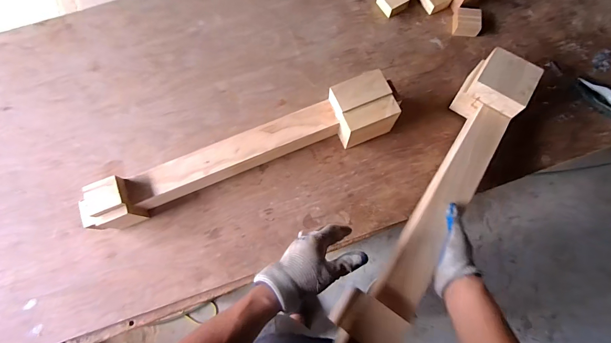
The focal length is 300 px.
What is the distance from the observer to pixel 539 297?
1230 mm

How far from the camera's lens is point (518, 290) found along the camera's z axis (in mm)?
1204

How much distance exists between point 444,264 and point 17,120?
1.05 metres

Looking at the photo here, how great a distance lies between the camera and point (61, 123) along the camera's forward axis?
768mm

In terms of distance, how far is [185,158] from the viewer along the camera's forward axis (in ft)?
2.21

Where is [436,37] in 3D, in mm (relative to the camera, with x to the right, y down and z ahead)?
(343, -350, 789)

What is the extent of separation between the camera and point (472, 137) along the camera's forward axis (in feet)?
2.09

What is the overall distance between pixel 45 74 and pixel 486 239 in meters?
1.66

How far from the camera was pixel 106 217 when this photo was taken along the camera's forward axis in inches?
24.47

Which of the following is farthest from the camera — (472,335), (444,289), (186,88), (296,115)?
(186,88)

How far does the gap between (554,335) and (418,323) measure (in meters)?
0.51

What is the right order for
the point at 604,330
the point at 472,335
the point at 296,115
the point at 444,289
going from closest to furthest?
1. the point at 472,335
2. the point at 444,289
3. the point at 296,115
4. the point at 604,330

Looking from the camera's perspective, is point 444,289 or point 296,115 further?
point 296,115

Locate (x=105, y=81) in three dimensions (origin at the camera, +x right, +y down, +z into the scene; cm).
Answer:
(-52.5, -23.8, 79.5)

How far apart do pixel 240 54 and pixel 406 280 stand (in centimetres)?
66.6

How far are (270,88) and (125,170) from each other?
0.41 metres

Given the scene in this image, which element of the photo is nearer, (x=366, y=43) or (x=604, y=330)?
(x=366, y=43)

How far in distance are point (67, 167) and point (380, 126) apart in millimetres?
753

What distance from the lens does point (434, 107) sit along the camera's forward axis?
735 mm

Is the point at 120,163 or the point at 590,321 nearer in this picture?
the point at 120,163

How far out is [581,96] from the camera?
722 mm

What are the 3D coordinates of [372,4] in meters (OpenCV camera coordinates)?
(0.182, -0.453, 0.821)

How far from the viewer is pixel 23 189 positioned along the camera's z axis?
28.35 inches
